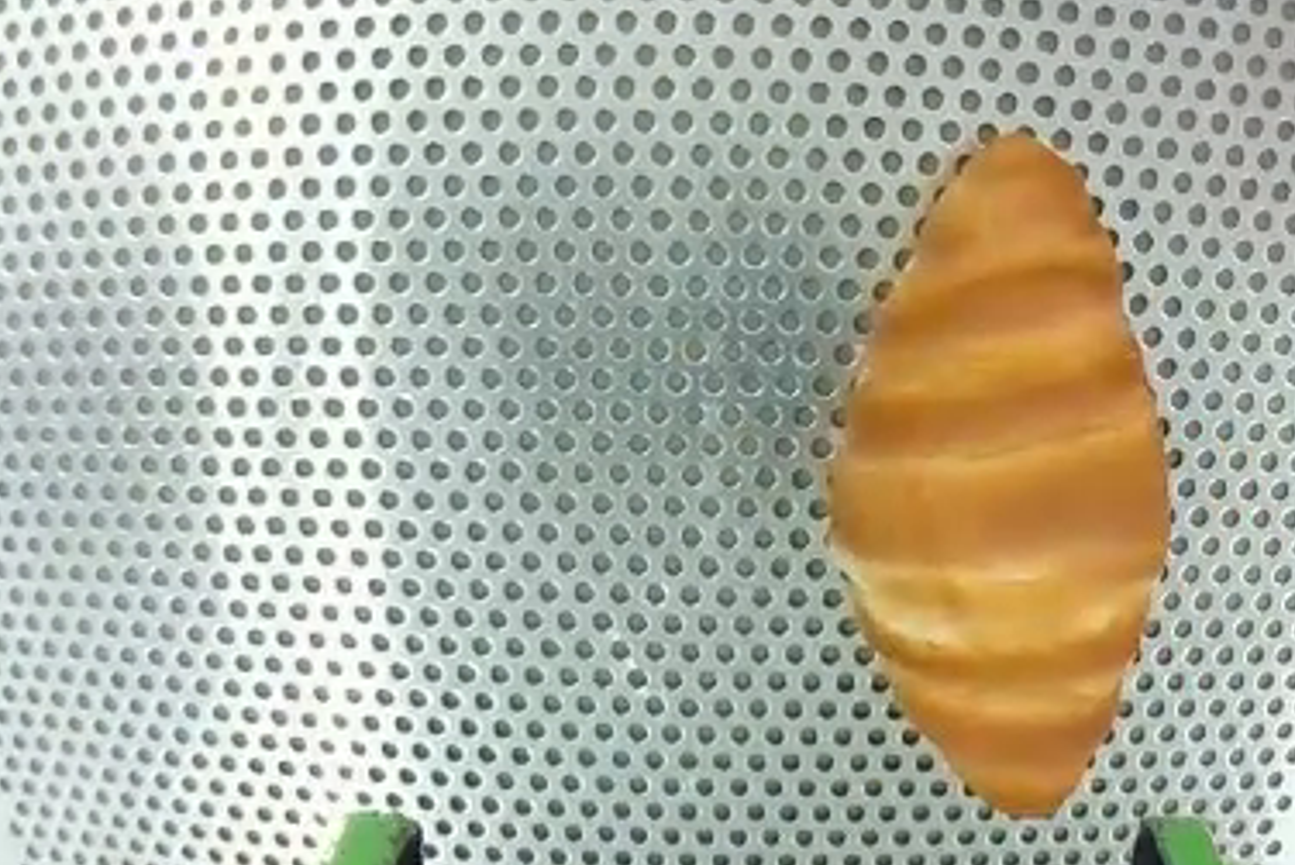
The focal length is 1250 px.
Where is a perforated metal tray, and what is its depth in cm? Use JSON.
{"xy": [363, 242], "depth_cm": 26.0}
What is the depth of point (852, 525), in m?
0.251
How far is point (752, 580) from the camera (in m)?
0.283
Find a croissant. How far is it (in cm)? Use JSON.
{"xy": [997, 494], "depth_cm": 23.3}
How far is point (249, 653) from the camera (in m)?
0.284
